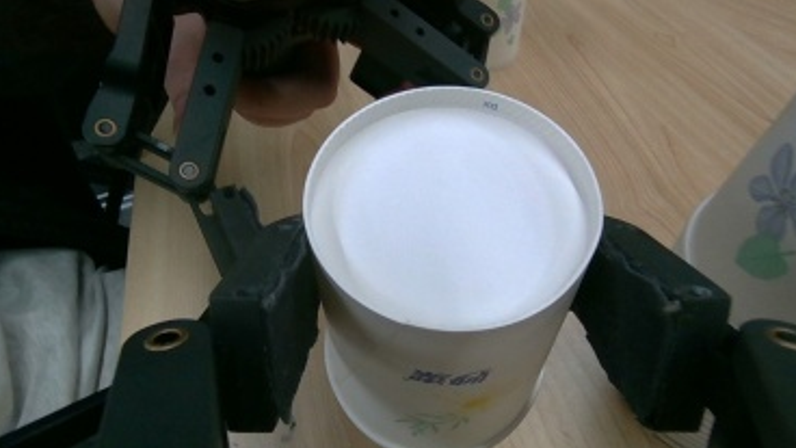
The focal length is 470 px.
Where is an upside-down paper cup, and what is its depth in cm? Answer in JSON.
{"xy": [446, 254], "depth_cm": 8.3}
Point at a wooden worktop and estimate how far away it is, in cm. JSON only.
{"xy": [654, 59], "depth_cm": 33.6}
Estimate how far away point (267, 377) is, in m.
0.069
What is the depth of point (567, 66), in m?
0.346
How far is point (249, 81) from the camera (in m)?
0.183
